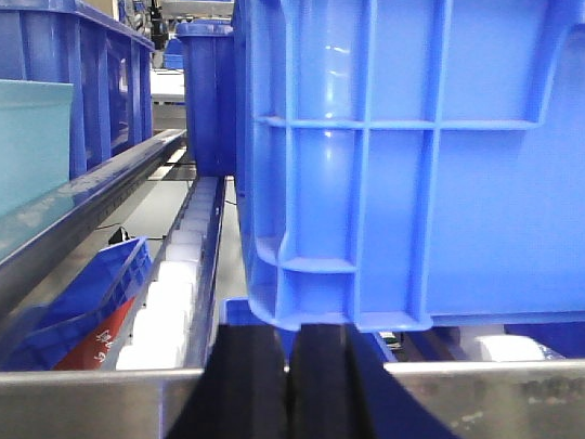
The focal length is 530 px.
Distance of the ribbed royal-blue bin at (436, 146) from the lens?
0.215 m
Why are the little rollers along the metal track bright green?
The rollers aren't green; they're white.
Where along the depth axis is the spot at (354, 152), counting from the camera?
0.216 m
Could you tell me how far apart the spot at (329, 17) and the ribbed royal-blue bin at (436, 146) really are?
0.065 m
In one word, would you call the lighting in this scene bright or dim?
Bright
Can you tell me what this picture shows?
Blue plastic bins sit on metal rails with white rollers, with a dark gripper at the bottom edge and more bins in the background.
